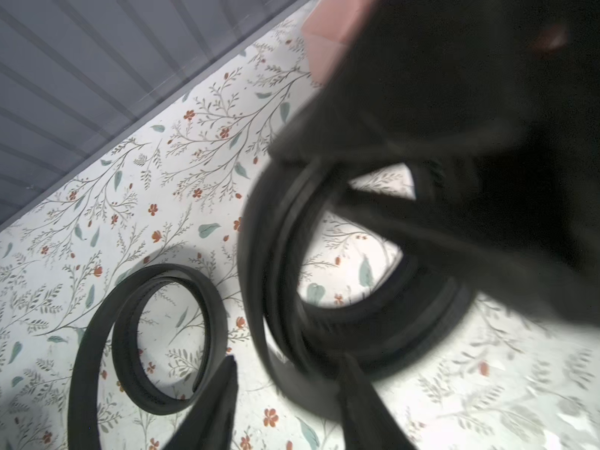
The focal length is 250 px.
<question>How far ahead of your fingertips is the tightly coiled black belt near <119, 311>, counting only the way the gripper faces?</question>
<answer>6.5 inches</answer>
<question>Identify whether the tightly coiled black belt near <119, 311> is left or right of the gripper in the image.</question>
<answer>left</answer>
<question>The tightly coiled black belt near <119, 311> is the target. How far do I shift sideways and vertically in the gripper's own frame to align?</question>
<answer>left: 7.9 inches and down: 5.5 inches</answer>
